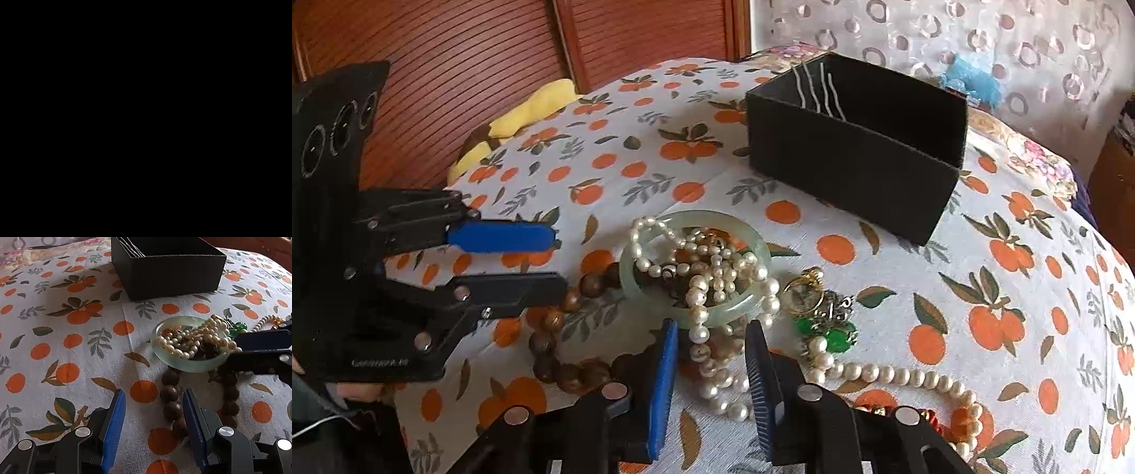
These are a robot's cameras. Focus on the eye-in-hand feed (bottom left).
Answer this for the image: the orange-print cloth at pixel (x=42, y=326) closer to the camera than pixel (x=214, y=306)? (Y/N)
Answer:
Y
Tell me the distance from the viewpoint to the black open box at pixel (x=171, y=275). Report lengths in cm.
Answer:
21.4 centimetres.
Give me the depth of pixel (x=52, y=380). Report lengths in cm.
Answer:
15.4 centimetres from the camera.
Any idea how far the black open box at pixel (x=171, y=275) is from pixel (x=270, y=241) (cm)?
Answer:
About 145.8 centimetres.
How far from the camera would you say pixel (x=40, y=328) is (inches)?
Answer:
Close to 7.6 inches.
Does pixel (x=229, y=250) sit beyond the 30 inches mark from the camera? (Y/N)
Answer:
N
